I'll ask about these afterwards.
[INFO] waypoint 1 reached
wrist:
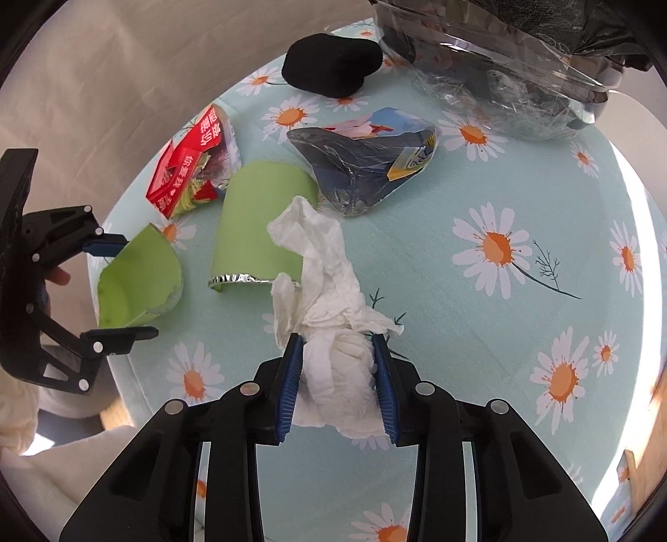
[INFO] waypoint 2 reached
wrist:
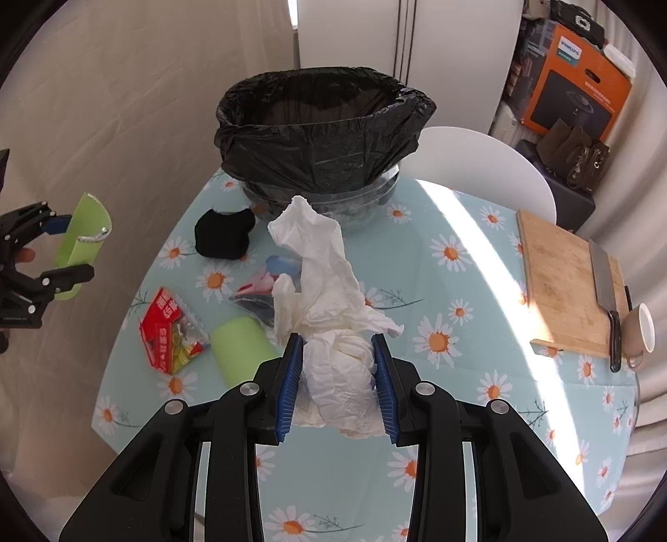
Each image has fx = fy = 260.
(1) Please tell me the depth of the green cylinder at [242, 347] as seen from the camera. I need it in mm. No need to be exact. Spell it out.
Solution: Two hundred fifty-five millimetres
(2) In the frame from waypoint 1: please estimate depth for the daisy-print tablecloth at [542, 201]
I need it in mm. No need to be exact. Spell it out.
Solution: One hundred thirty-seven millimetres
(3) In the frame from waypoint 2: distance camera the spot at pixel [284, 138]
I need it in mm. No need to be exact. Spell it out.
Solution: One hundred ninety-four millimetres
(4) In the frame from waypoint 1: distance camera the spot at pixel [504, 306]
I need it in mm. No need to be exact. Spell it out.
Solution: One hundred thirty millimetres
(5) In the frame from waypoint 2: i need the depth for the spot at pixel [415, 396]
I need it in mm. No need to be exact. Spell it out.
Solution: Seventy-three millimetres
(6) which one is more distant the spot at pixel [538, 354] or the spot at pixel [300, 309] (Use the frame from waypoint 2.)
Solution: The spot at pixel [538, 354]
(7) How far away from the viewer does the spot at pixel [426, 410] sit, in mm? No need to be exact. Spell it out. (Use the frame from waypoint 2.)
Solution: Sixty-nine millimetres
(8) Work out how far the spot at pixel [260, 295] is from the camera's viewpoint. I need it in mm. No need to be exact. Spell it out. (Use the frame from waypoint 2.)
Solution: Two hundred eighty-four millimetres
